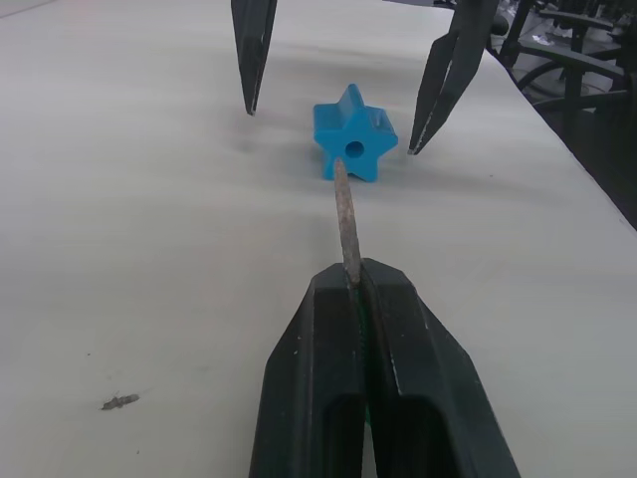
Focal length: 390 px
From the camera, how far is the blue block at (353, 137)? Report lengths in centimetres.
15.2 centimetres
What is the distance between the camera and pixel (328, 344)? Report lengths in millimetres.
63 millimetres
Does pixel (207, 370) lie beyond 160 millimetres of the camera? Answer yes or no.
no
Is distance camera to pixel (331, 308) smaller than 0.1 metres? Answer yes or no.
yes
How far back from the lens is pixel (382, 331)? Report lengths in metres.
0.066 metres
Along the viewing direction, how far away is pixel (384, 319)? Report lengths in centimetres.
6.8 centimetres
